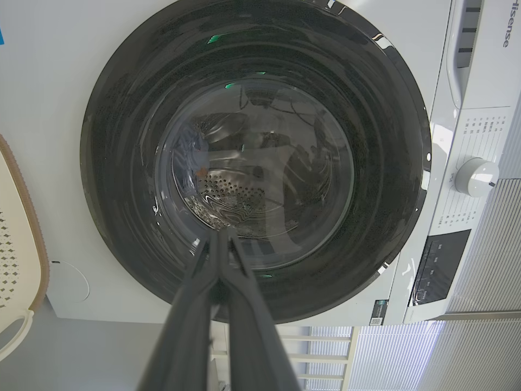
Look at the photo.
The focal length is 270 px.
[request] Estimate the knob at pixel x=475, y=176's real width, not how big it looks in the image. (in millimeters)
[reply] 47 millimeters.
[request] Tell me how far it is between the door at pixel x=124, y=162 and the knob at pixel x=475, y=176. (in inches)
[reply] 18.5 inches.
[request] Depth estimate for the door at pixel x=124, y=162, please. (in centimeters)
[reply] 35.0 centimeters.
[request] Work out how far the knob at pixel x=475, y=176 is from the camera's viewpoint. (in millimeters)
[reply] 343 millimeters.
